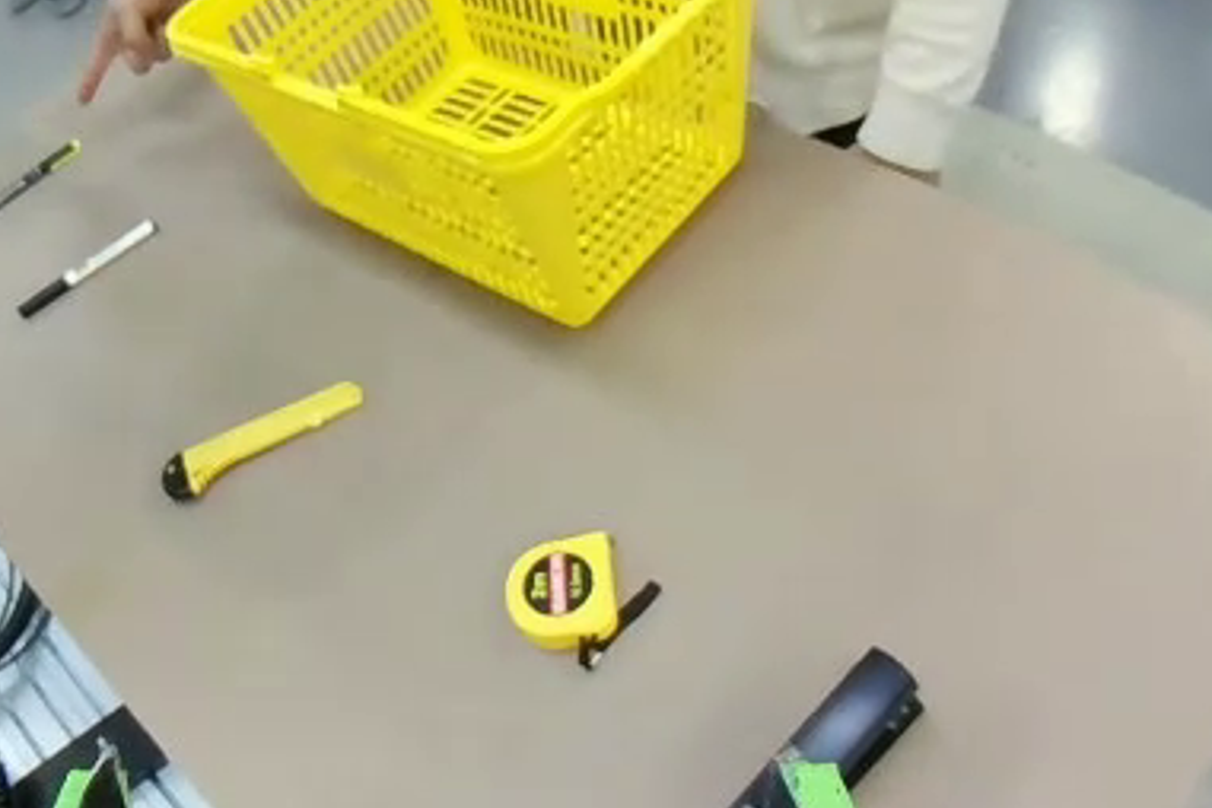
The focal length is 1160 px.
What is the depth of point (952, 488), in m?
0.592
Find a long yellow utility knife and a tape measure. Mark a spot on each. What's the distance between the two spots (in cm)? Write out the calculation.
Long yellow utility knife: pixel (195, 469), depth ≈ 74.7 cm
Tape measure: pixel (561, 580), depth ≈ 61.4 cm
Difference in the image plane ≈ 23.2 cm
Depth difference = 74.7 - 61.4 = 13.3 cm
Straight-line distance = √(difference in the image plane² + depth difference²) = √(23.2² + 13.3²) = 26.7 cm
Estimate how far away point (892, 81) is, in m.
0.744
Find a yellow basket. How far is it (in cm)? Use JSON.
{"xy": [491, 58], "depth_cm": 91.0}
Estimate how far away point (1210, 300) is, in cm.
160.9
